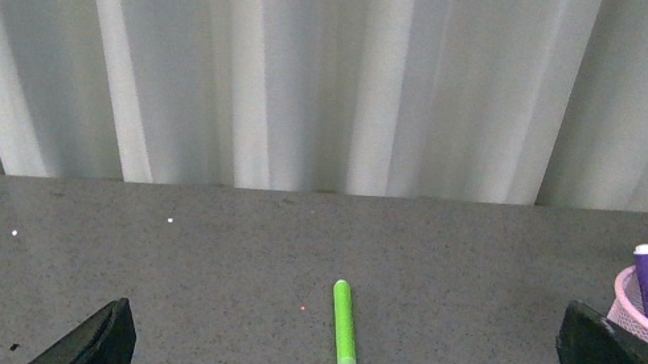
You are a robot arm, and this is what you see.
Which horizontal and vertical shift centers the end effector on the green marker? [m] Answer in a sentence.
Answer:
Relative to where the gripper currently aims, the green marker lies 0.035 m to the right and 0.247 m down.
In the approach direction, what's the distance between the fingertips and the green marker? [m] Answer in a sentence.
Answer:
The axial distance from the jaws to the green marker is 0.260 m.
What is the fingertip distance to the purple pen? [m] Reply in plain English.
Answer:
Straight-line range from the fingertips to the purple pen: 0.386 m.
